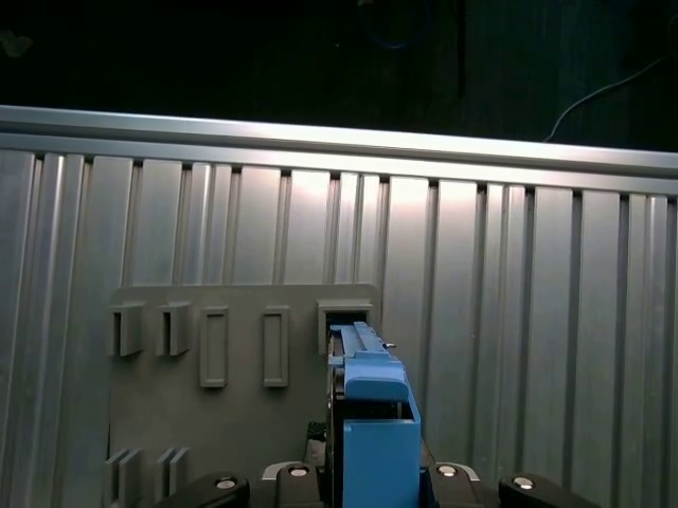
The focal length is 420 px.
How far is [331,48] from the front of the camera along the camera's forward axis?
1.164m

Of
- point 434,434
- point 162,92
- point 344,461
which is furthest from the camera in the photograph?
point 162,92

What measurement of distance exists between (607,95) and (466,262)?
1162mm

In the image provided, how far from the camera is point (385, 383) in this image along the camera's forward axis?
110mm

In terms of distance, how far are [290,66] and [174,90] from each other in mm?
330

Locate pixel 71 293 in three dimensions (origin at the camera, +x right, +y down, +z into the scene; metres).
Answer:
(-0.211, 0.027, 0.327)

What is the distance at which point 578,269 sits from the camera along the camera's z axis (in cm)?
33.8

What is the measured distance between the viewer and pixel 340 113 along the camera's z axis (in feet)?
3.786

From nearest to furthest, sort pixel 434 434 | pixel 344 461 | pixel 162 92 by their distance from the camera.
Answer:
pixel 344 461 → pixel 434 434 → pixel 162 92

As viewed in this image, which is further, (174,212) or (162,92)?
(162,92)

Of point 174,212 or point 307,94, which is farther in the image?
point 307,94

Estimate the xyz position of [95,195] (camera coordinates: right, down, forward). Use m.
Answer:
(-0.194, -0.051, 0.330)

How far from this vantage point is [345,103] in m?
1.156

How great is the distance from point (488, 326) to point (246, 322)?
0.627 feet

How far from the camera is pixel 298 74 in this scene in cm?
115.9

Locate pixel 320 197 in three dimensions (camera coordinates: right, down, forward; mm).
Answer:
(-15, -50, 334)

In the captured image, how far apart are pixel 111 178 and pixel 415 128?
0.960 metres

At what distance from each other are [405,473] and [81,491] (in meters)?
0.330

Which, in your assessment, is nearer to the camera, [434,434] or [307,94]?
[434,434]

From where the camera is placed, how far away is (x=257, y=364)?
1.045 ft

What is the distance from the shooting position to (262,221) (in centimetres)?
33.2

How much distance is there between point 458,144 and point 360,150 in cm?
7.9

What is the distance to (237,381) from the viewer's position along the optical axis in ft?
1.043
